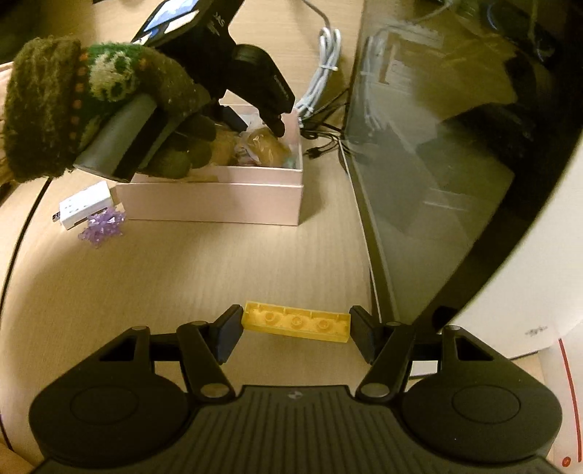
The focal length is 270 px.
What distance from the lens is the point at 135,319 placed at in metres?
0.197

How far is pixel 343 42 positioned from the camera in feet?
1.161

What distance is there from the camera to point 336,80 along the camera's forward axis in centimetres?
39.8

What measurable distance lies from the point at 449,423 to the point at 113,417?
70mm

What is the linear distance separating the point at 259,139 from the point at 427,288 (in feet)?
0.757

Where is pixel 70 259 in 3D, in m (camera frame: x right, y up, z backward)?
(-0.249, -0.015, -0.225)

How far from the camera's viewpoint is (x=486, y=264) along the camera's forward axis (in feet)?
0.304

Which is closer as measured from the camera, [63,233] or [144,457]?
[144,457]

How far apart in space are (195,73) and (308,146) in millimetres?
291

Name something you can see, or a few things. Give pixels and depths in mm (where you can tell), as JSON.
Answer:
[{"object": "wooden counter", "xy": [182, 274], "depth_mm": 235}, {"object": "yellow building brick", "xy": [297, 323], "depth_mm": 137}, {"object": "dark monitor screen", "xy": [437, 164]}, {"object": "small white adapter", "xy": [86, 206], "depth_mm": 258}, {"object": "pink box", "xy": [215, 199], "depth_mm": 262}, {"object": "green knitted glove", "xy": [91, 95]}]

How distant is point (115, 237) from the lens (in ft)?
0.834

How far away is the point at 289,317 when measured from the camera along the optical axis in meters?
0.139

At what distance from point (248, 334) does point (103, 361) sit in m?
0.148

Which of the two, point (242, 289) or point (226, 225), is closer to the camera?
point (242, 289)

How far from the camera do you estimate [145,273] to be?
0.752 ft

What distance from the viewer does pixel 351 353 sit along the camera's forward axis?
19.9cm

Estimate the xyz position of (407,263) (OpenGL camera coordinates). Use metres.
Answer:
(0.076, -0.011, -0.173)

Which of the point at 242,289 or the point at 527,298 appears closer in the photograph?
the point at 527,298
